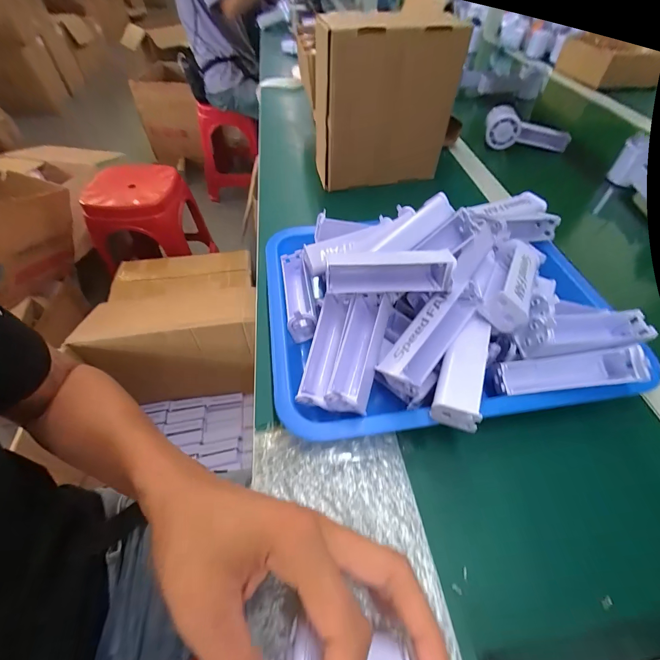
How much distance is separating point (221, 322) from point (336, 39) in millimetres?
556

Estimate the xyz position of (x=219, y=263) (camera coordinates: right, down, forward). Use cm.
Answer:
(-31.9, -19.2, 96.4)

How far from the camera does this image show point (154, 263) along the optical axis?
1.026m

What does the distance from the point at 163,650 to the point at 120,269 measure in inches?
38.60

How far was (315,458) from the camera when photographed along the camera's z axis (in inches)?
10.30

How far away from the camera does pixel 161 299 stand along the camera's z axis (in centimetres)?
88.2

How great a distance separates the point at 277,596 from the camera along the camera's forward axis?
0.209 m

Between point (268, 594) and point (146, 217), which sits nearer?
point (268, 594)

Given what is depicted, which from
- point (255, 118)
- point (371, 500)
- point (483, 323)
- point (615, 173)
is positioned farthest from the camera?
point (255, 118)

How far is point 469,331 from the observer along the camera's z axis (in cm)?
27.0

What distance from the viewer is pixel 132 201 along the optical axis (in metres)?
1.122

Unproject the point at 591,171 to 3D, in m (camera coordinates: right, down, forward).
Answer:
(0.911, -0.553, 1.163)

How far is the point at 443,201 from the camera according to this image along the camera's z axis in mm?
313

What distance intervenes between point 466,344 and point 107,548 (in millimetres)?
407

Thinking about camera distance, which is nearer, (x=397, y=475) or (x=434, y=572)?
(x=434, y=572)

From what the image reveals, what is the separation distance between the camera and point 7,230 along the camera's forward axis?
0.914 m

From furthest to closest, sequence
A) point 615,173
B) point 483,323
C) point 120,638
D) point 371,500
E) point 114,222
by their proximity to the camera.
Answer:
point 114,222
point 615,173
point 120,638
point 483,323
point 371,500

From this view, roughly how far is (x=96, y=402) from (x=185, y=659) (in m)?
0.291

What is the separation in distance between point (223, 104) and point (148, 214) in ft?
3.039

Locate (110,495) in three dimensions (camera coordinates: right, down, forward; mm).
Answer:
(-283, 213, 429)

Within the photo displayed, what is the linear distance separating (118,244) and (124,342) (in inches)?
38.19

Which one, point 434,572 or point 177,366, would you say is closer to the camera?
point 434,572

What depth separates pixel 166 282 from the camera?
94.1 centimetres
